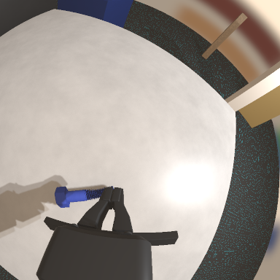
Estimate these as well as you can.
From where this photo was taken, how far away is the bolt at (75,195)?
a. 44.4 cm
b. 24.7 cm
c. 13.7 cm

c.

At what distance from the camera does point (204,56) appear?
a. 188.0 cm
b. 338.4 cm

a.

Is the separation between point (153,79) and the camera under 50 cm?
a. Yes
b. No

a.

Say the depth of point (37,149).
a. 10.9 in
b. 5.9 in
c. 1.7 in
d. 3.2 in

b.

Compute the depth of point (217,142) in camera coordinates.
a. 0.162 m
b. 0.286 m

b.

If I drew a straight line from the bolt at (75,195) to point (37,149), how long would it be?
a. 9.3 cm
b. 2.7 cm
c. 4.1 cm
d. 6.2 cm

a.

